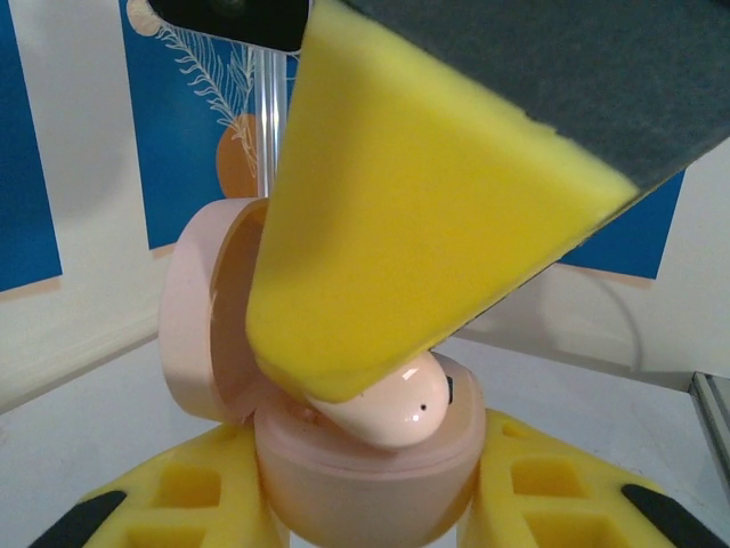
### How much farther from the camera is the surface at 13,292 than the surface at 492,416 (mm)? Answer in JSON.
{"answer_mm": 412}

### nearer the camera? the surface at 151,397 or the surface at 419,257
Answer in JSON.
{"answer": "surface at 419,257"}

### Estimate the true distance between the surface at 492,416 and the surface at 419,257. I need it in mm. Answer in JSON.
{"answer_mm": 52}

